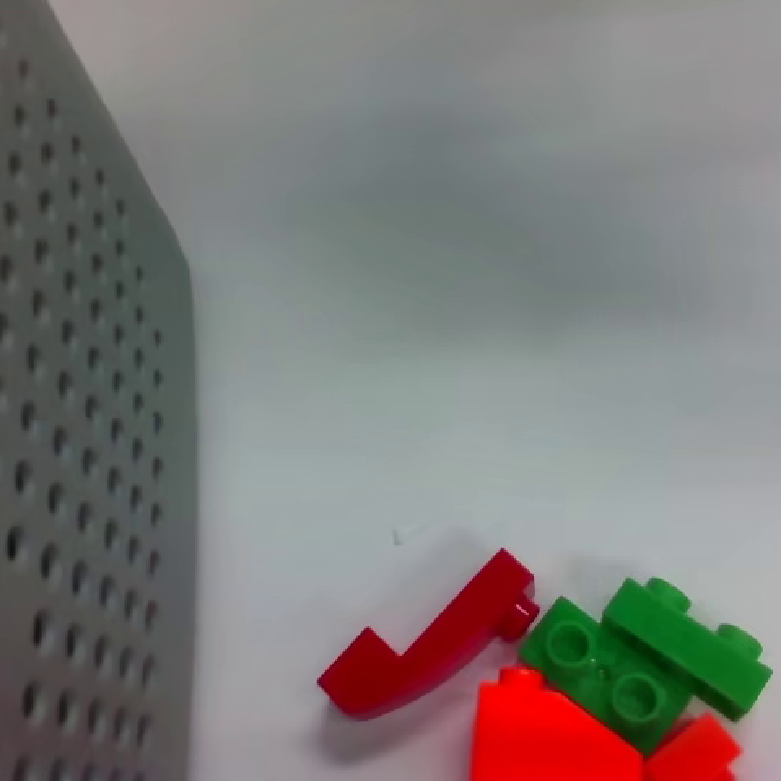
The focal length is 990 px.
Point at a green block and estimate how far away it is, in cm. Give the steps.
Location: (614, 682)
Opposite edges: (581, 706), (628, 643)
Size in the image = sqrt((628 - 581)**2 + (706 - 643)**2) = 79 px
True size ~ 1.5 cm
Depth = focal length * true size / size in the image = 990 * 1.5 / 79 = 18.8 cm
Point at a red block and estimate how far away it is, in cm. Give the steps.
Location: (373, 679)
Opposite edges: (331, 698), (532, 581)
Size in the image = sqrt((532 - 331)**2 + (698 - 581)**2) = 233 px
True size ~ 4.8 cm
Depth = focal length * true size / size in the image = 990 * 4.8 / 233 = 20.4 cm
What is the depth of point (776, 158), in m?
0.25
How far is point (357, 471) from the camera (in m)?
0.24
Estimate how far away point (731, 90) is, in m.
0.26
